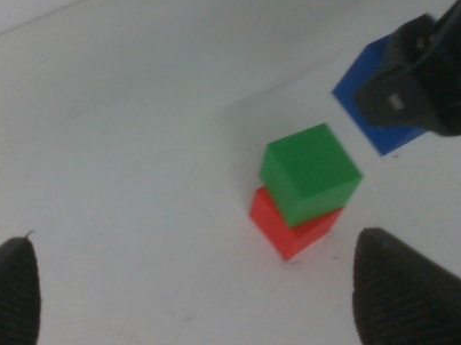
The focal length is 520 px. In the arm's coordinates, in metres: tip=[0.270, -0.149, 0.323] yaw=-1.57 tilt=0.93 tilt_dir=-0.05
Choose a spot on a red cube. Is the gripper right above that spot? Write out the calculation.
Red cube: pixel (288, 238)
Going straight down, the gripper lands: below the image
Offset right in the image ≈ 0.099 m
Offset up in the image ≈ 0.116 m
Image right, in the arm's axes = (cos(yaw), sin(yaw)) = (cos(-1.57), sin(-1.57)) = (0.001, -1.000)
Image up, in the arm's axes = (-sin(yaw), cos(yaw)) = (1.000, 0.001)
Move = offset right · image right + offset up · image up = 0.099 · (0.001, -1.000) + 0.116 · (1.000, 0.001) = (0.116, -0.099) m
New position = tip + move = (0.270, -0.149) + (0.116, -0.099) = (0.386, -0.248) m
Length of the move = √(0.116² + (-0.099)²) = 0.153 m
Lined up (within 0.02 m)? 0.153 ≥ 0.02, so no
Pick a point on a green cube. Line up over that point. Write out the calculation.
Green cube: pixel (309, 173)
Going straight down, the gripper lands: below the image
Offset right in the image ≈ 0.101 m
Offset up in the image ≈ 0.139 m
Image right, in the arm's axes = (cos(yaw), sin(yaw)) = (cos(-1.57), sin(-1.57)) = (0.001, -1.000)
Image up, in the arm's axes = (-sin(yaw), cos(yaw)) = (1.000, 0.001)
Move = offset right · image right + offset up · image up = 0.101 · (0.001, -1.000) + 0.139 · (1.000, 0.001) = (0.139, -0.101) m
New position = tip + move = (0.270, -0.149) + (0.139, -0.101) = (0.409, -0.250) m
Length of the move = √(0.139² + (-0.101)²) = 0.172 m
Lined up before the move (within 0.02 m)? 0.172 ≥ 0.02, so no
